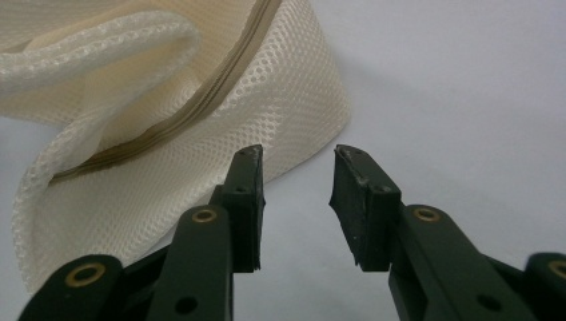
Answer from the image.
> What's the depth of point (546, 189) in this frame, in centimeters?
I'd estimate 14.3 centimeters.
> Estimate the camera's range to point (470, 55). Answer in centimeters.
Estimated at 19.1 centimeters.
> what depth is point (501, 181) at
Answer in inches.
Estimated at 5.9 inches.
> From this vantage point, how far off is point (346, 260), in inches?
It's 5.9 inches away.
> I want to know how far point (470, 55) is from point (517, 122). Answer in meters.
I'd say 0.056 meters.
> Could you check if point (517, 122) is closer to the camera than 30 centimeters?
yes
